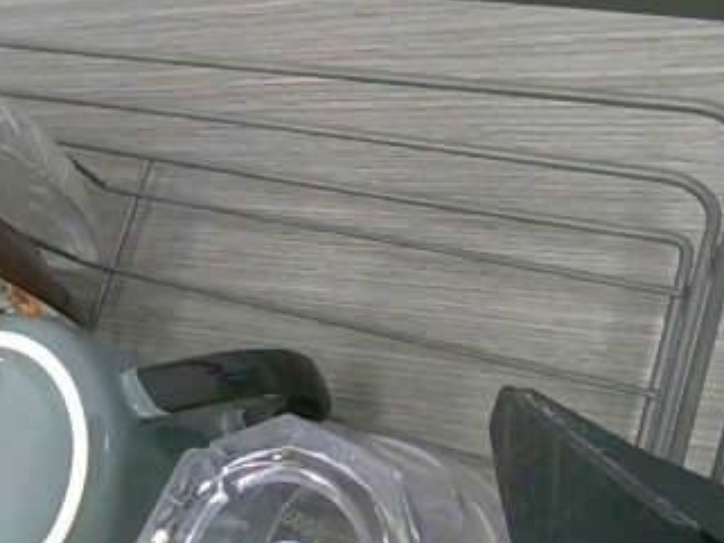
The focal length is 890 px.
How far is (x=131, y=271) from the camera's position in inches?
13.46

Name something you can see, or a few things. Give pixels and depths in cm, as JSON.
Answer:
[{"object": "grey mug", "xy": [10, 496], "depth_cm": 19.9}]

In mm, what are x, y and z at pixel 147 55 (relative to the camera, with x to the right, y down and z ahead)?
(-92, -92, 371)

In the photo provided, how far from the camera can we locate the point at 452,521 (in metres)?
0.189

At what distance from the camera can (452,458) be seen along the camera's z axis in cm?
27.1

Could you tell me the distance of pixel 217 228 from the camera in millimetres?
336

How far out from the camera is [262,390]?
0.762 ft

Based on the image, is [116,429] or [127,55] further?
[127,55]

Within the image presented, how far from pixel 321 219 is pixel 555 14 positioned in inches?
4.26

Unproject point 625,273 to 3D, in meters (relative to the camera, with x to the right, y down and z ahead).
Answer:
(0.081, 0.001, 0.286)

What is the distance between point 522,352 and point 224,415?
0.346 feet

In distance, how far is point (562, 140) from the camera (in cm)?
30.6

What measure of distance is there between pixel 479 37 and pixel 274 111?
8.1 centimetres

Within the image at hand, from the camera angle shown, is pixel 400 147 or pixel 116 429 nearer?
pixel 116 429

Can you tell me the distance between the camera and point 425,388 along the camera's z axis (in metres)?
0.294

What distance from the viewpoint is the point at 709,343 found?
10.58 inches

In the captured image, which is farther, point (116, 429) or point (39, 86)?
point (39, 86)

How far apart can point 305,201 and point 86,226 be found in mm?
82
